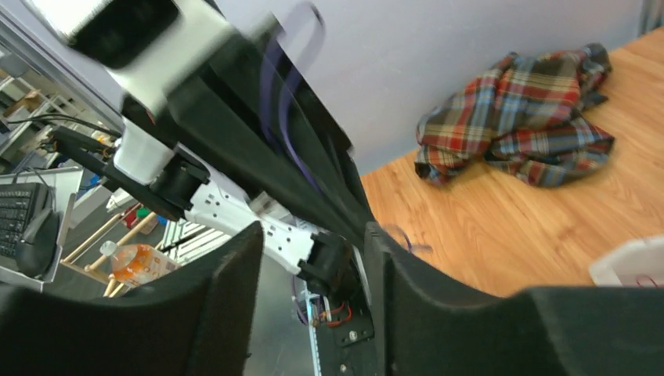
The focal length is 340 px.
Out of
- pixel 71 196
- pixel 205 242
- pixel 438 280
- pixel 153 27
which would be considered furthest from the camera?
pixel 205 242

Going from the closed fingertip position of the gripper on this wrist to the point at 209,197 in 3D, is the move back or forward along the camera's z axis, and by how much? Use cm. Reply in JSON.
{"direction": "forward", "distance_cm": 35.1}

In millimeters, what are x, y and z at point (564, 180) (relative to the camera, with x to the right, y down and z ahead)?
(385, -9, 543)

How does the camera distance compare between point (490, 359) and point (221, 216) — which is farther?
point (221, 216)

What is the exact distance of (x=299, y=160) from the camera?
0.537 ft

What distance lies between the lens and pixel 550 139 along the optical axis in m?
0.554

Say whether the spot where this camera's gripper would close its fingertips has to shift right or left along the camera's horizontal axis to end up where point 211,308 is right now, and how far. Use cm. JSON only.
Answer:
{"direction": "left", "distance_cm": 2.2}

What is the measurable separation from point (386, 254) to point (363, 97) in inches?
25.52

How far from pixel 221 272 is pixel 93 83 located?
0.663 meters

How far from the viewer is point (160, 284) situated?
0.079m

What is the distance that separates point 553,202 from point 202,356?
0.616 meters

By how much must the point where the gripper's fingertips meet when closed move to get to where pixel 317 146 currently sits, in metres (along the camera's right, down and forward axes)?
(0.000, -0.039, 0.015)

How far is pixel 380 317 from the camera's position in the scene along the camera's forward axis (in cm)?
10.4

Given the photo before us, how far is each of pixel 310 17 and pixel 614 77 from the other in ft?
1.923

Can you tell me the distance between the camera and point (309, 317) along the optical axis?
62.1 cm

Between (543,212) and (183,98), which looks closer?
(183,98)

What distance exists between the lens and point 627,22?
0.689 m

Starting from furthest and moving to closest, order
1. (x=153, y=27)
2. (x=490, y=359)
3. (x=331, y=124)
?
(x=331, y=124), (x=153, y=27), (x=490, y=359)

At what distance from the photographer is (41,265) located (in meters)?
0.495

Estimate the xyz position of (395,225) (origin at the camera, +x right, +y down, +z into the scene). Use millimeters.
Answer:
(132, 78, 662)

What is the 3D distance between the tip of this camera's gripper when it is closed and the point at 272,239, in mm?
375

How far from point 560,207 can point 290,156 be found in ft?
1.775

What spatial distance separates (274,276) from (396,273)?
67.8 cm

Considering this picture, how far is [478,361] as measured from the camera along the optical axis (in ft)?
0.149

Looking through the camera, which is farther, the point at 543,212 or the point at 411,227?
the point at 411,227

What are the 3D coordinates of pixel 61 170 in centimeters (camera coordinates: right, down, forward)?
(-45.4, -2.7, 56.6)

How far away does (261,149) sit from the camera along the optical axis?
161mm
